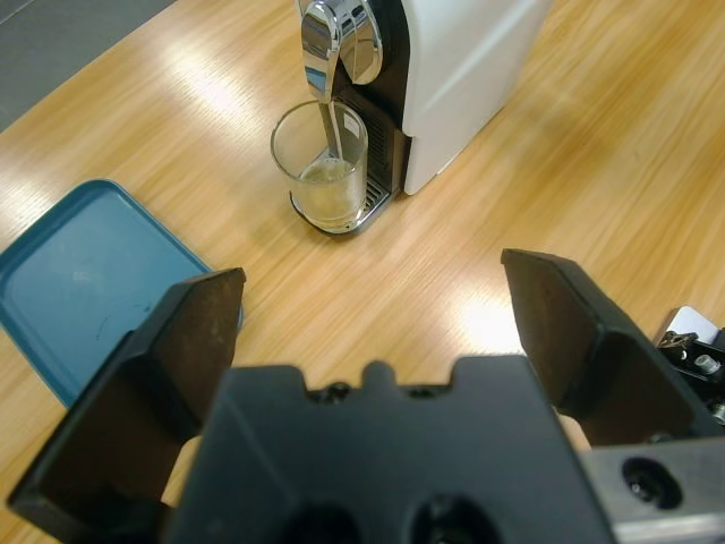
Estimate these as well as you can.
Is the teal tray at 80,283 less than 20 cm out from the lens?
No.
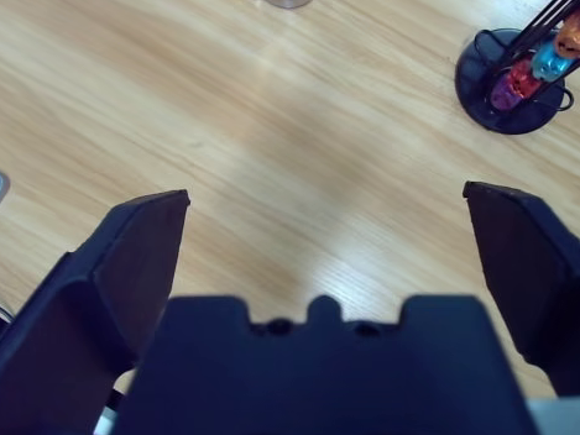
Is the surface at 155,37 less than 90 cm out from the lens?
Yes.
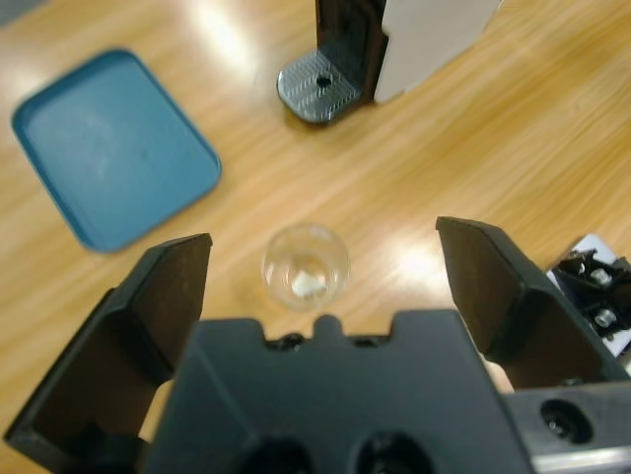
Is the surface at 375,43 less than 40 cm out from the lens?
Yes.
